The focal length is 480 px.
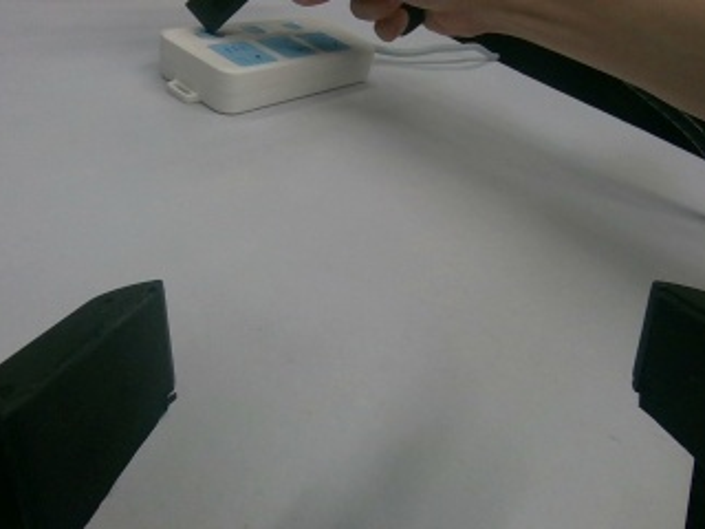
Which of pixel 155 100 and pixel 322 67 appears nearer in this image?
pixel 155 100

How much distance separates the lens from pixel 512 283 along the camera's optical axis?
0.26 meters

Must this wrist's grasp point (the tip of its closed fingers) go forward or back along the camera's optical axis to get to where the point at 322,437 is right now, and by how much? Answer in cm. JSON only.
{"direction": "forward", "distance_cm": 5.0}

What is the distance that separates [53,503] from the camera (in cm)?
6.1

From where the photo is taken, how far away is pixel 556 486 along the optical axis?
17.2cm

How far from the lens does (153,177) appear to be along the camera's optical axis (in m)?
0.24

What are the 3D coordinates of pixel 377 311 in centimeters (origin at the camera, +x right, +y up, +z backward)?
(1.1, -2.1, -21.4)

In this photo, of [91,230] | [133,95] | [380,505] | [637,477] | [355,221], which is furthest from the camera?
[133,95]

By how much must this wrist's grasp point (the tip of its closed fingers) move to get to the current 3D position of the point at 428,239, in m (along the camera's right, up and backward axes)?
(0.031, 0.022, -0.150)

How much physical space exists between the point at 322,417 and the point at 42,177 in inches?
6.70

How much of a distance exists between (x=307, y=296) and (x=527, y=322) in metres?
0.11

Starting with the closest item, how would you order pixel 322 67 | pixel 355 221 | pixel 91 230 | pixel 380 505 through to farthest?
pixel 380 505 → pixel 91 230 → pixel 355 221 → pixel 322 67

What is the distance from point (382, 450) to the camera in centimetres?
16.5

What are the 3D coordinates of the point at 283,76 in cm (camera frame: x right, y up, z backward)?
(-4.6, 12.6, -32.1)

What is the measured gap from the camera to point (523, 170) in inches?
14.11

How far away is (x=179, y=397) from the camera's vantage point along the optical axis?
16.1 centimetres

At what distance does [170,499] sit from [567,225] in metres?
0.28

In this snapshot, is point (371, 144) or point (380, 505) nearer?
point (380, 505)

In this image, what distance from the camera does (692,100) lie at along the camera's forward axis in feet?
0.85

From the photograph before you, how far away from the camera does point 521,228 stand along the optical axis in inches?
11.69

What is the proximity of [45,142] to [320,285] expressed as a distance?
15.8cm

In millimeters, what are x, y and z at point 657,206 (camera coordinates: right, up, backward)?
(245, 47, -377)

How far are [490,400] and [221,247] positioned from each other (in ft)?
0.44

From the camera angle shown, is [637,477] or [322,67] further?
[322,67]

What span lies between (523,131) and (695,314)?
378 mm

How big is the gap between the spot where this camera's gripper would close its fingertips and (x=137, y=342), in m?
0.06

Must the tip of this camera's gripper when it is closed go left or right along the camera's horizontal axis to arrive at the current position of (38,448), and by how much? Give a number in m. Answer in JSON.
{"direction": "left", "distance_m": 0.049}
